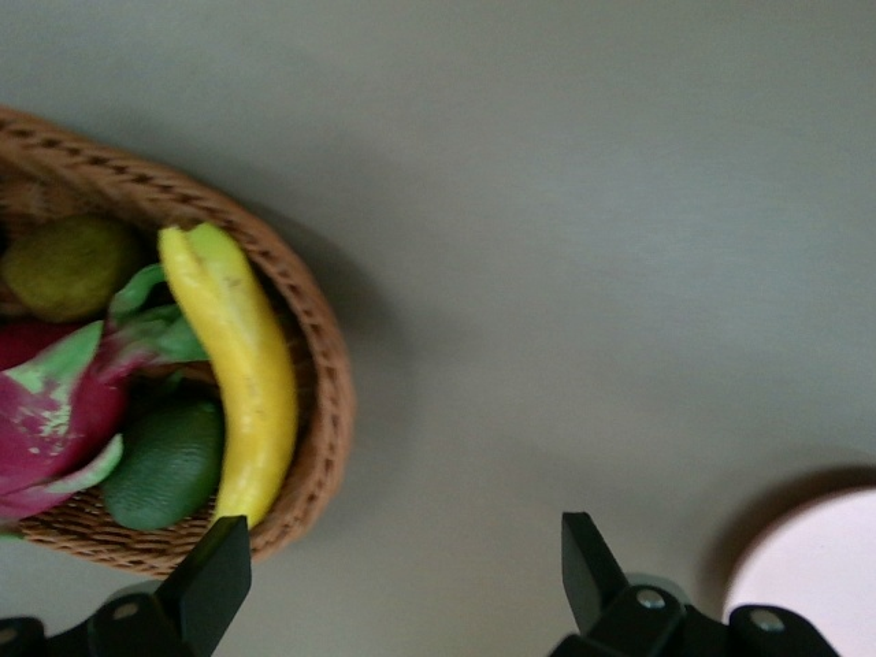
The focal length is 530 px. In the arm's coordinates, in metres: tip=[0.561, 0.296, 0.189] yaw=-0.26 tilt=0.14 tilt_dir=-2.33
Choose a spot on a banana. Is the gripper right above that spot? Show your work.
Banana: at (216, 290)
Spot straight below the gripper: (441, 353)
Offset right in the picture ≈ -0.104 m
Offset up in the picture ≈ 0.056 m
Picture right, in the arm's axes = (cos(yaw), sin(yaw)) = (cos(-0.26), sin(-0.26)) = (0.966, -0.257)
Picture up, in the arm's axes = (-sin(yaw), cos(yaw)) = (0.257, 0.966)
Move = offset right * picture right + offset up * picture up = -0.104 * (0.966, -0.257) + 0.056 * (0.257, 0.966) = (-0.086, 0.081) m
New position = tip + move = (0.561, 0.296) + (-0.086, 0.081) = (0.475, 0.377) m
Distance to move = sqrt((-0.086)^2 + 0.081^2) = 0.118 m
Lined up (within 0.02 m)? 0.118 >= 0.02, so no
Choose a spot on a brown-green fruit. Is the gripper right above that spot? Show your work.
Brown-green fruit: at (65, 270)
Spot straight below the gripper: (441, 353)
Offset right in the picture ≈ -0.198 m
Offset up in the picture ≈ 0.064 m
Picture right, in the arm's axes = (cos(yaw), sin(yaw)) = (cos(-0.26), sin(-0.26)) = (0.966, -0.257)
Picture up, in the arm's axes = (-sin(yaw), cos(yaw)) = (0.257, 0.966)
Move = offset right * picture right + offset up * picture up = -0.198 * (0.966, -0.257) + 0.064 * (0.257, 0.966) = (-0.175, 0.113) m
New position = tip + move = (0.561, 0.296) + (-0.175, 0.113) = (0.386, 0.409) m
Distance to move = sqrt((-0.175)^2 + 0.113^2) = 0.208 m
Lined up (within 0.02 m)? 0.208 >= 0.02, so no
